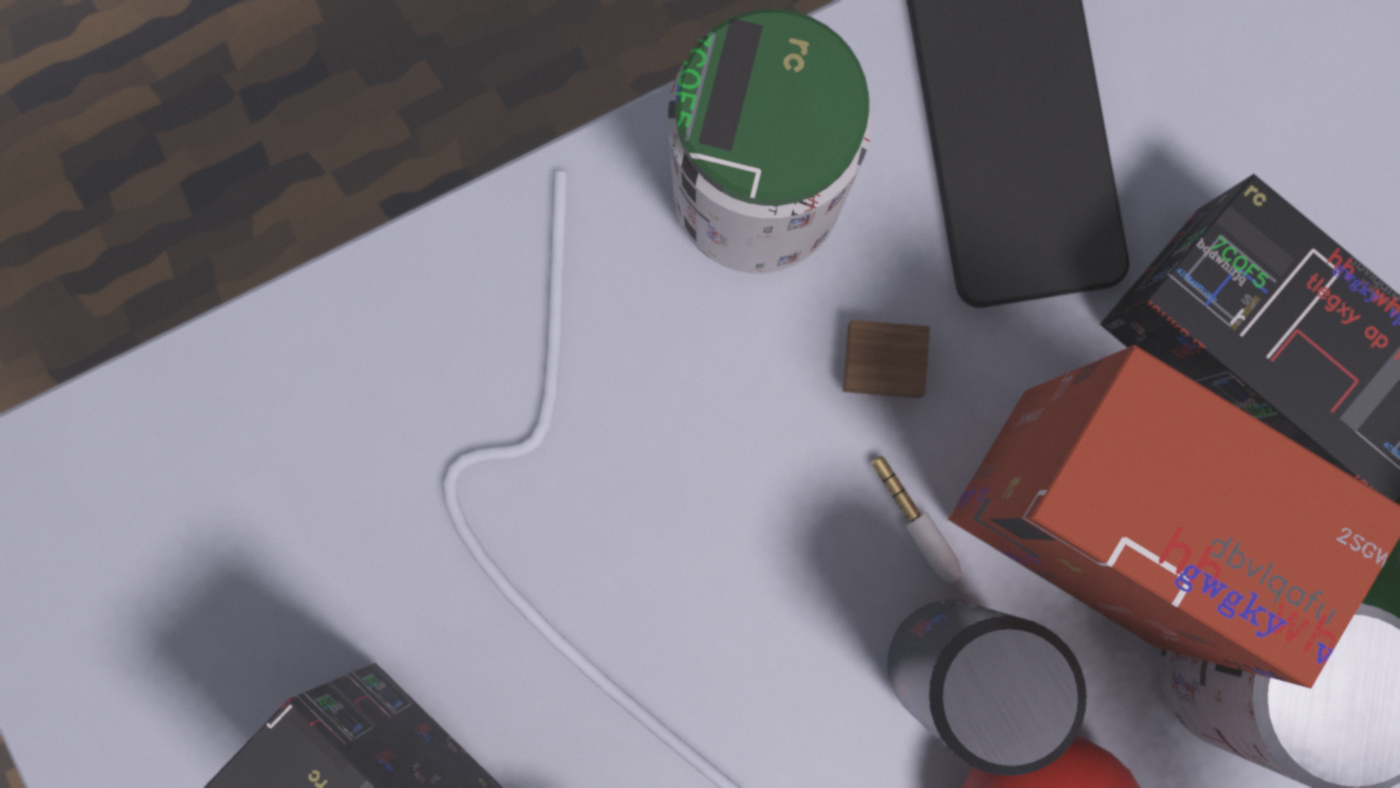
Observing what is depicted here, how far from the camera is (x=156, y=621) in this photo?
0.679m

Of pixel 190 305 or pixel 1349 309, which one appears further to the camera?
pixel 190 305

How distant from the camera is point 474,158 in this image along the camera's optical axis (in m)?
1.531

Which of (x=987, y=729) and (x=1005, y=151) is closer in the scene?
(x=987, y=729)

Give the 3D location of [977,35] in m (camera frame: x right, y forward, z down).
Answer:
(0.118, 0.690, -0.152)

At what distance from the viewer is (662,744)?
0.674 m

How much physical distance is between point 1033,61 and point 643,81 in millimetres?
883

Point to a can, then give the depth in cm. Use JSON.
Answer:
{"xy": [988, 685], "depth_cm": 54.4}

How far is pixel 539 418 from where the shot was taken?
68.0 cm

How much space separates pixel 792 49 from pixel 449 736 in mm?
316

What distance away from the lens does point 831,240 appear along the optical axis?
2.268 feet

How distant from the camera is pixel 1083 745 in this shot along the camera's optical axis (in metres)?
0.627

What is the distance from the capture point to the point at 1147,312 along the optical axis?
24.63 inches

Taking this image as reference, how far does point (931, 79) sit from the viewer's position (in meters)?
0.688

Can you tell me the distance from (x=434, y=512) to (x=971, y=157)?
27.1 cm

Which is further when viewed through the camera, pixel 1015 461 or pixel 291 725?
pixel 1015 461

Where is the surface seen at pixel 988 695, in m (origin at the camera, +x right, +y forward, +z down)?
(0.096, 0.543, 0.101)

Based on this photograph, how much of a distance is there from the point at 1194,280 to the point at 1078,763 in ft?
0.618
